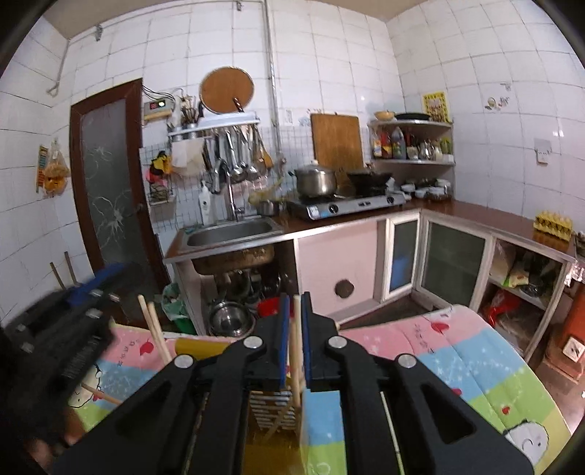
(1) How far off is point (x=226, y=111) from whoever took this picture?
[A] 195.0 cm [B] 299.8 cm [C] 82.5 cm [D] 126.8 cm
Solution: D
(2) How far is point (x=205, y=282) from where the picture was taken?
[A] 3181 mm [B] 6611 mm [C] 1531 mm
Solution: C
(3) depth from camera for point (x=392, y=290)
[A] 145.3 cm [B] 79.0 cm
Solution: A
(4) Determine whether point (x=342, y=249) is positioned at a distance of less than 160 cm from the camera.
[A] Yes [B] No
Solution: A
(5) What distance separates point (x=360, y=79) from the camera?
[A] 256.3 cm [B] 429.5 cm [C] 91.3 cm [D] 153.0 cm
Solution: D
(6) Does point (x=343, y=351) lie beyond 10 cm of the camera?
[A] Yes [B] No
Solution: B
